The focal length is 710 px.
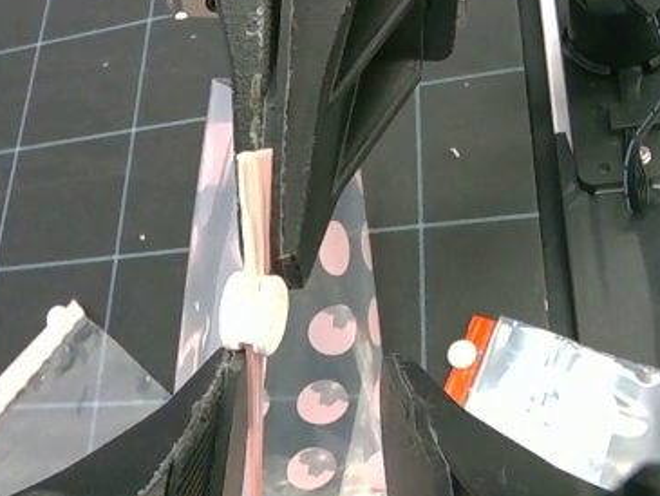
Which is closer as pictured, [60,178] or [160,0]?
[60,178]

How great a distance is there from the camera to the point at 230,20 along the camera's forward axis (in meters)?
0.146

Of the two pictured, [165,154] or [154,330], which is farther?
[165,154]

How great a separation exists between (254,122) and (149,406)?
34.2 cm

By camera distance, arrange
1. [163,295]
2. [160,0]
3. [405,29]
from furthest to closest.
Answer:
[160,0], [163,295], [405,29]

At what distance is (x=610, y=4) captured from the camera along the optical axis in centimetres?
34.9

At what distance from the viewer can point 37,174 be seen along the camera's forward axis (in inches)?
21.84

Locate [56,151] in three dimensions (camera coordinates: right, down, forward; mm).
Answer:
(-214, -76, 559)

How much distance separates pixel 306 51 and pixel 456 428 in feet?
0.267

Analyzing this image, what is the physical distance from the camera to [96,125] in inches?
21.89

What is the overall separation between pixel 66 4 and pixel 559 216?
46.0cm

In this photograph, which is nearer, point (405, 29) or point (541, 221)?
point (405, 29)

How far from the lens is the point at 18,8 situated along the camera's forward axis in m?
0.642

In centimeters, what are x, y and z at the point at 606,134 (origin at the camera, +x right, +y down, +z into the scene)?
(16.1, -6.6, 41.6)

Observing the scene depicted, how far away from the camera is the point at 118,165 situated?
0.532 metres

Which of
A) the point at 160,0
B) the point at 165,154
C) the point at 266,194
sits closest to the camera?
the point at 266,194

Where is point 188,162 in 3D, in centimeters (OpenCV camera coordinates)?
(-10.1, -6.1, 51.4)

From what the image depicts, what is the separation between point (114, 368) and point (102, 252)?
89 mm

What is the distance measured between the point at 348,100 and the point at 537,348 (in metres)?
0.262

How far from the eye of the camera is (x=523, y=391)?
1.234 ft

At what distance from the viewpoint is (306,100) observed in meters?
0.144

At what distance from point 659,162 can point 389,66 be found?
0.884ft

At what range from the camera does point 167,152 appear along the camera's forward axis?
52.3cm
